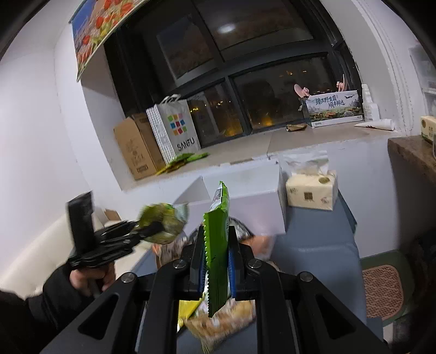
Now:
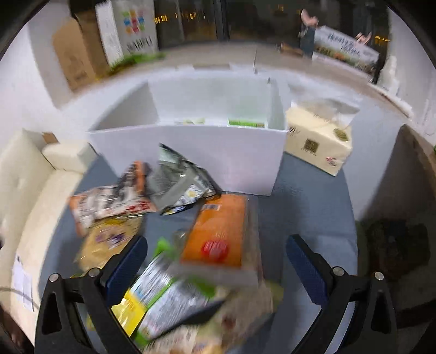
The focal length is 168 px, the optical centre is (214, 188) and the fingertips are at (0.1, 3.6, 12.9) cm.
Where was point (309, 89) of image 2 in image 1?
[297, 160]
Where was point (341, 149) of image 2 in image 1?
[326, 189]
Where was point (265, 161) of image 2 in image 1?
[272, 210]
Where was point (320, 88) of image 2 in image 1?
[309, 154]
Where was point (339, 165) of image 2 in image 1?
[330, 200]
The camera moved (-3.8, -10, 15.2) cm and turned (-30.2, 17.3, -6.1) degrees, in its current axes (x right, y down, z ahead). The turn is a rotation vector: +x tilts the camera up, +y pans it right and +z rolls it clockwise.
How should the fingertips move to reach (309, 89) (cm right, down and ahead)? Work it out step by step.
Match in image 1: (297, 160)
Lens distortion: too large to triangulate
Estimated depth ~ 19.9 cm
Right of the camera ~ 15.0 cm
Down from the camera ~ -15.6 cm
From the fingertips = (right, down, depth) - fingertips = (15.0, -15.6, 19.9) - (0.1, 3.6, 12.9) = (14.9, -19.2, 7.0) cm
Would the fingertips close on that exact spot? no
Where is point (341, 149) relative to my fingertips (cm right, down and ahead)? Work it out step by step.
Match in image 1: (326, 189)
Lens distortion: too large to triangulate
Estimated depth ~ 20.9 cm
Right of the camera ~ 20.4 cm
Down from the camera ~ -6.3 cm
From the fingertips = (right, down, depth) - fingertips = (20.4, -6.3, 20.9) - (0.1, 3.6, 12.9) = (20.3, -9.9, 8.0) cm
Would the fingertips close on that exact spot? no
